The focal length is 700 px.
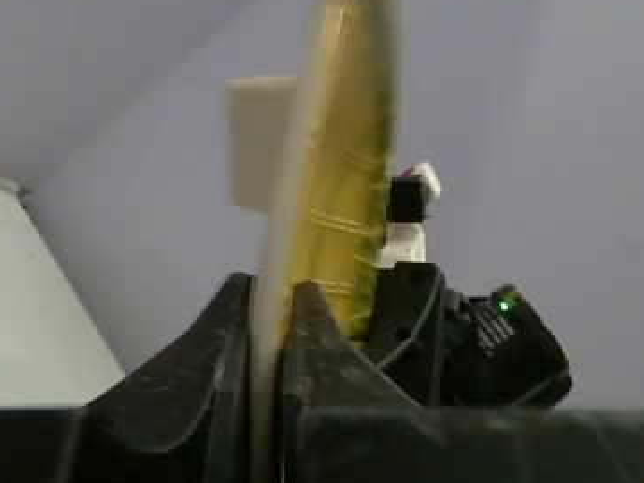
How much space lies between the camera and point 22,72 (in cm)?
85.4

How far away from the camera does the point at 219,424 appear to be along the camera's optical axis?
81mm

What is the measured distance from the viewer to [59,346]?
0.81 meters

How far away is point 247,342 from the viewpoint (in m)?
0.11

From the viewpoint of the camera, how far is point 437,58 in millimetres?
922

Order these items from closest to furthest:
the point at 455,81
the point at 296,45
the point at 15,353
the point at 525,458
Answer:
the point at 525,458 → the point at 15,353 → the point at 455,81 → the point at 296,45

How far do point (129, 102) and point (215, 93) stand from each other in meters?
0.14

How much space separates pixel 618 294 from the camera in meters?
0.82

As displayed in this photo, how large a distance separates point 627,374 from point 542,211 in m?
0.21

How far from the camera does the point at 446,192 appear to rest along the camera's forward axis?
0.89 meters

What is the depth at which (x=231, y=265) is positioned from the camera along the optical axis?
3.141ft

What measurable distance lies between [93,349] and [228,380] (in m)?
0.83

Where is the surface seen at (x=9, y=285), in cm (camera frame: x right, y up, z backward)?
(-36.4, -5.1, -80.4)

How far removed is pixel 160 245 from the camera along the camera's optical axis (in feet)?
3.24

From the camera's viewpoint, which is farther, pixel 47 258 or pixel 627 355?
pixel 47 258

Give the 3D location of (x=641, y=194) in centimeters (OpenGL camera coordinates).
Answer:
(37.6, 5.6, -83.1)

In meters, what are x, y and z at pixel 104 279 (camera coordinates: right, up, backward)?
(-0.313, -0.055, -0.999)

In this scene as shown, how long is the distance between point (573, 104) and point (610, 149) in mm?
72

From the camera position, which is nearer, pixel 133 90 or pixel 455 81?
pixel 455 81

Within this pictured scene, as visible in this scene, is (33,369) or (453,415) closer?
(453,415)

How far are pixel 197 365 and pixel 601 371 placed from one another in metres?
0.80

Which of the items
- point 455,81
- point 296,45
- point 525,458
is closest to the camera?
point 525,458

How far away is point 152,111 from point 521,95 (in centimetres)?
52.4
